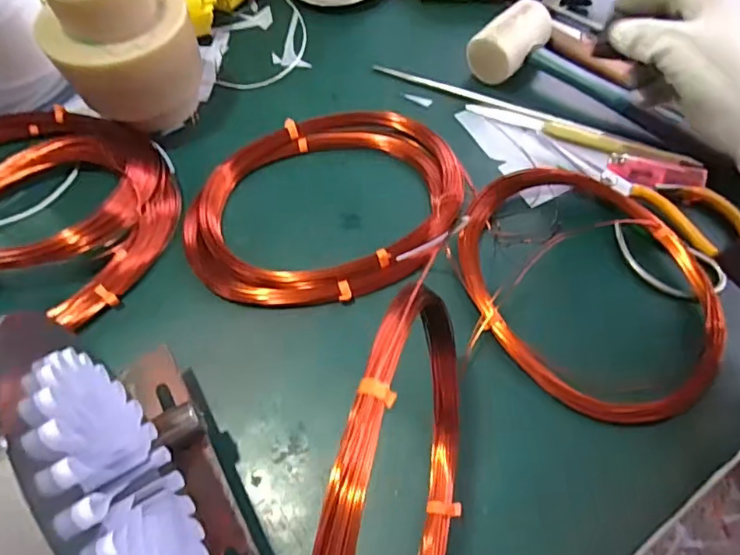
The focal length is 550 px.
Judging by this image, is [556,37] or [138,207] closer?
[138,207]

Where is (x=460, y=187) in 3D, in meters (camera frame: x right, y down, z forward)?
(0.074, -0.072, 0.441)

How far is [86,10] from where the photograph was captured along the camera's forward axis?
16.20 inches

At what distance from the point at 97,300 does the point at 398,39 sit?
37.0 centimetres

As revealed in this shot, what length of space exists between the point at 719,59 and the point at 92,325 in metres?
0.436

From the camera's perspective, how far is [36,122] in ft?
1.663

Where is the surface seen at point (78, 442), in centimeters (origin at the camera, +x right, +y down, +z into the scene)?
(-9.9, 5.6, 19.4)

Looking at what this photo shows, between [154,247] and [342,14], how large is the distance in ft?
1.051

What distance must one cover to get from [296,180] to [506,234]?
0.591ft

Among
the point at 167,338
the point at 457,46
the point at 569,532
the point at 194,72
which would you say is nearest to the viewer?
the point at 569,532

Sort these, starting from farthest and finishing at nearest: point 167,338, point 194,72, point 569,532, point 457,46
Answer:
point 457,46, point 194,72, point 167,338, point 569,532

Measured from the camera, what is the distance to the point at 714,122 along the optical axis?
318 mm

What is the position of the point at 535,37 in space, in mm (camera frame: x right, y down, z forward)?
(150, -216, 488)

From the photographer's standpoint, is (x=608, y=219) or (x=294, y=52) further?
(x=294, y=52)

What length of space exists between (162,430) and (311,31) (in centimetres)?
42.5

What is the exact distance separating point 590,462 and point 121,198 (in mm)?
389

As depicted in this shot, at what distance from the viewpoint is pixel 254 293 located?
16.34 inches

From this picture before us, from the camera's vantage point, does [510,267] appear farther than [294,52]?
No

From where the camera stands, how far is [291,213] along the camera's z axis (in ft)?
1.476

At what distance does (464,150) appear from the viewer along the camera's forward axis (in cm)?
47.5

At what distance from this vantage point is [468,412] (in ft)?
1.150

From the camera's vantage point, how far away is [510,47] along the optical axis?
47.3cm

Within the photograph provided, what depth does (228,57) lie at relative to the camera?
0.552m
